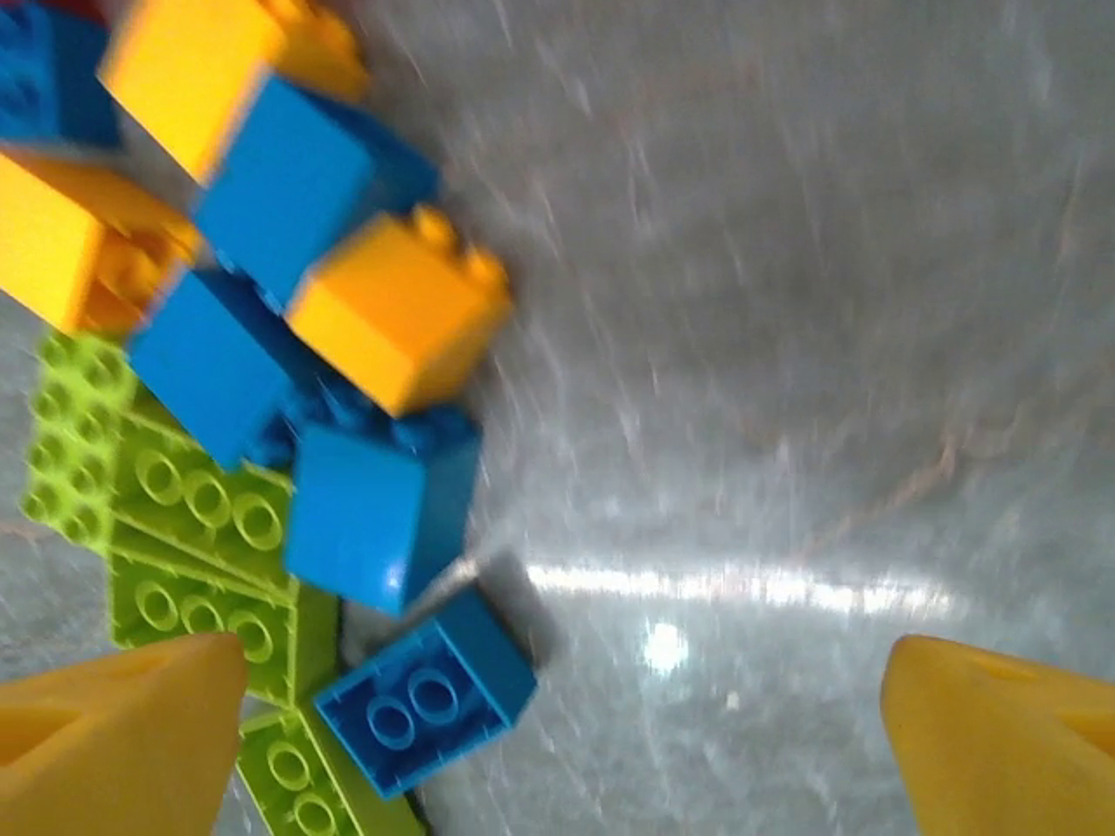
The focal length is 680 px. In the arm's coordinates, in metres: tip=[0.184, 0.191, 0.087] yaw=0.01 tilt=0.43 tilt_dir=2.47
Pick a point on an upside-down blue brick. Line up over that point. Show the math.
Upside-down blue brick: at (427, 688)
Spot straight below the gripper: (670, 504)
Error right in the image ~ -0.057 m
Error up in the image ~ -0.050 m
Image right, in the arm's axes = (cos(yaw), sin(yaw)) = (cos(0.01), sin(0.01)) = (1.000, 0.010)
Image up, in the arm's axes = (-sin(yaw), cos(yaw)) = (-0.010, 1.000)
Move = error right * image right + error up * image up = -0.057 * (1.000, 0.010) + (-0.050) * (-0.010, 1.000) = (-0.057, -0.051) m
New position = tip + move = (0.184, 0.191) + (-0.057, -0.051) = (0.127, 0.140) m
Distance to move = sqrt((-0.057)**2 + (-0.051)**2) = 0.076 m
Lined up to begin with (within 0.02 m)? 0.076 >= 0.02, so no
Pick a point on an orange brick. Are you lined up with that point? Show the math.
Orange brick: at (398, 309)
Spot straight below the gripper: (670, 504)
Error right in the image ~ -0.054 m
Error up in the image ~ 0.046 m
Image right, in the arm's axes = (cos(yaw), sin(yaw)) = (cos(0.01), sin(0.01)) = (1.000, 0.010)
Image up, in the arm's axes = (-sin(yaw), cos(yaw)) = (-0.010, 1.000)
Move = error right * image right + error up * image up = -0.054 * (1.000, 0.010) + 0.046 * (-0.010, 1.000) = (-0.054, 0.045) m
New position = tip + move = (0.184, 0.191) + (-0.054, 0.045) = (0.130, 0.236) m
Distance to move = sqrt((-0.054)**2 + 0.045**2) = 0.070 m
Lined up (within 0.02 m)? 0.070 >= 0.02, so no
